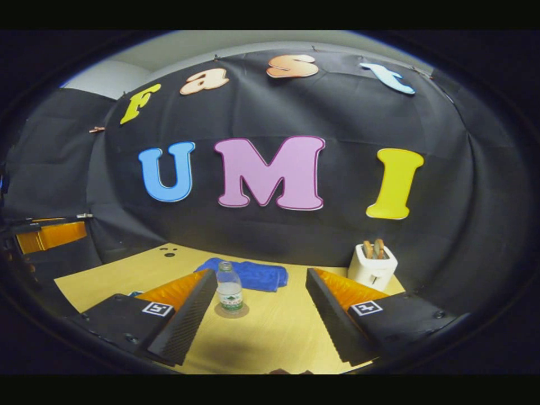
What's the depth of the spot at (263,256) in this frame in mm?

717 millimetres

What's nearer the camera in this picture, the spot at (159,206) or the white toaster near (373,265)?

the white toaster near (373,265)

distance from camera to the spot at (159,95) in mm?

572 millimetres

